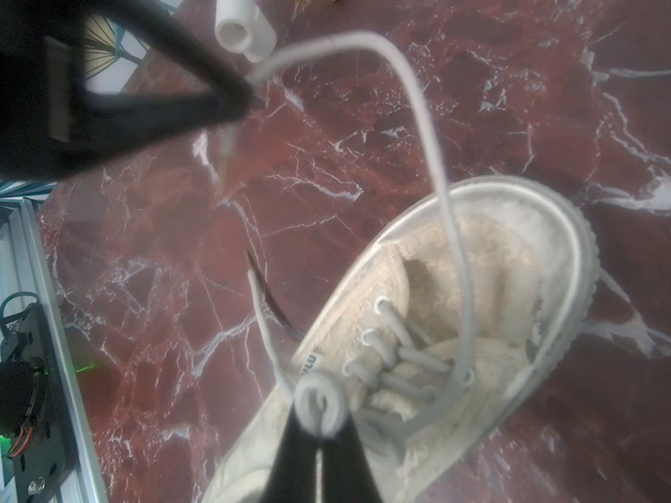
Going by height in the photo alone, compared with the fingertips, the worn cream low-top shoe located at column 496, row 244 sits higher.
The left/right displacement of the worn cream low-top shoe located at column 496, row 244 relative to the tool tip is 77 millimeters to the right.
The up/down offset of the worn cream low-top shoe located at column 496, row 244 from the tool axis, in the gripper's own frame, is 23 millimeters up.
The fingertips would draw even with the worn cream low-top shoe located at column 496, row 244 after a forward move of 54 millimeters.
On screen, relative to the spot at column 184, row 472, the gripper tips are higher.
